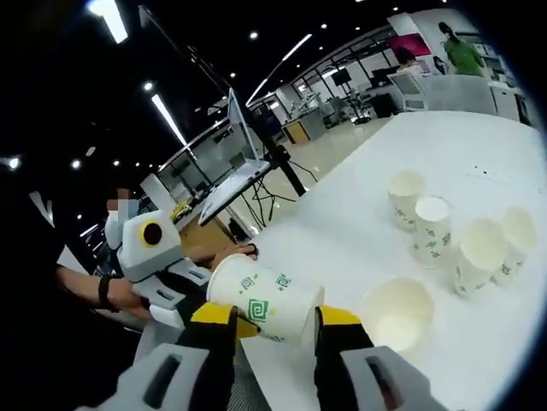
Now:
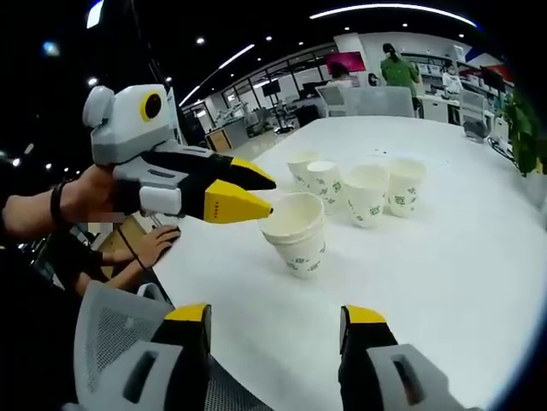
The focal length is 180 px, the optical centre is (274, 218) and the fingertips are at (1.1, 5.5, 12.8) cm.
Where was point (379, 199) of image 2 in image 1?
[488, 276]
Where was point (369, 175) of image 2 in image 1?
[485, 238]
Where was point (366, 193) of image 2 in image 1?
[479, 272]
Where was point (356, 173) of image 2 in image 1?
[471, 232]
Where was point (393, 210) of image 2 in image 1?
[496, 277]
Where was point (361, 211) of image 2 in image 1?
[467, 284]
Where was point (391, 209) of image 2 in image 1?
[495, 277]
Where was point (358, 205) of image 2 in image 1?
[467, 277]
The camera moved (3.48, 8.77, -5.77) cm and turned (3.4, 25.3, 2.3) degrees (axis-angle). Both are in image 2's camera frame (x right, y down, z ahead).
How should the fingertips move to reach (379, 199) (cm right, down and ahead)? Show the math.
In image 1: (488, 276)
Lens distortion: too large to triangulate
Depth by eye ≈ 21.9 cm
Right of the camera ≈ 14.5 cm
Down from the camera ≈ -2.7 cm
From the fingertips = (right, down, depth) − fingertips = (14.5, -2.7, 21.9) − (1.1, 5.5, 12.8) = (13.4, -8.2, 9.1) cm
Is that point where the fingertips would close? no
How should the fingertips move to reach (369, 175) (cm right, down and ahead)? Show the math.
In image 1: (485, 238)
Lens distortion: too large to triangulate
Depth by eye ≈ 23.3 cm
Right of the camera ≈ 14.0 cm
Down from the camera ≈ -6.4 cm
From the fingertips = (right, down, depth) − fingertips = (14.0, -6.4, 23.3) − (1.1, 5.5, 12.8) = (12.9, -11.9, 10.5) cm
Is that point where the fingertips would close? no
